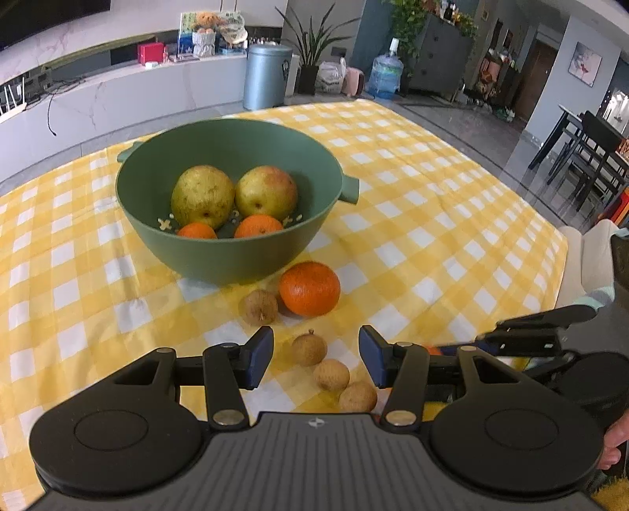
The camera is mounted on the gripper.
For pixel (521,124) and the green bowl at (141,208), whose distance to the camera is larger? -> Pixel (521,124).
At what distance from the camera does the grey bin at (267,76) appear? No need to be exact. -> 1.4 m.
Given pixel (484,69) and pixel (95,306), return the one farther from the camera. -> Pixel (484,69).
